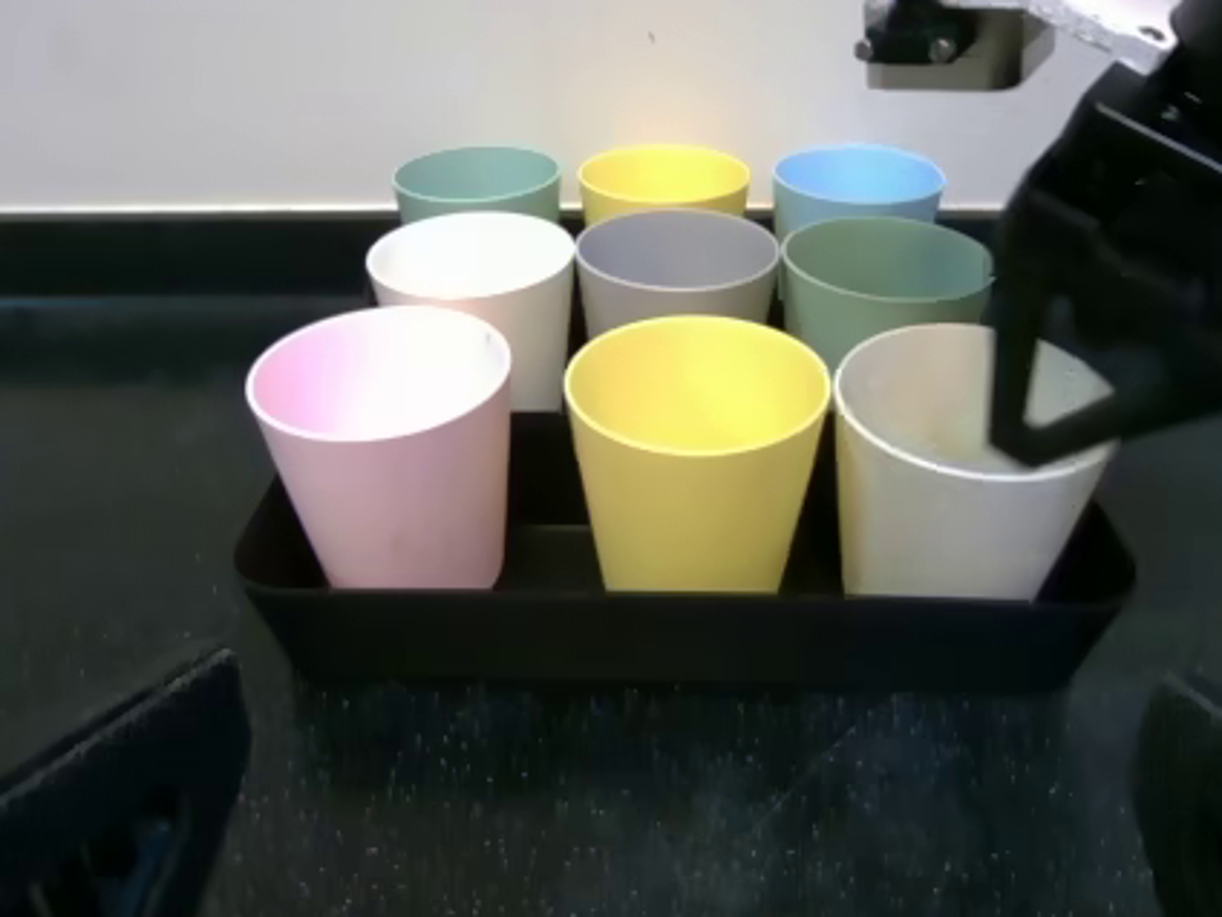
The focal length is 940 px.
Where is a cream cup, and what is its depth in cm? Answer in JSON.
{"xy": [949, 517], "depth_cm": 25.9}
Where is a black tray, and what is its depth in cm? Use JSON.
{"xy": [690, 638], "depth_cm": 27.6}
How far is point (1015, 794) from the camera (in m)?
0.257
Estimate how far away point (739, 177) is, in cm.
45.1
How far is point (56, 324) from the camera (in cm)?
50.7
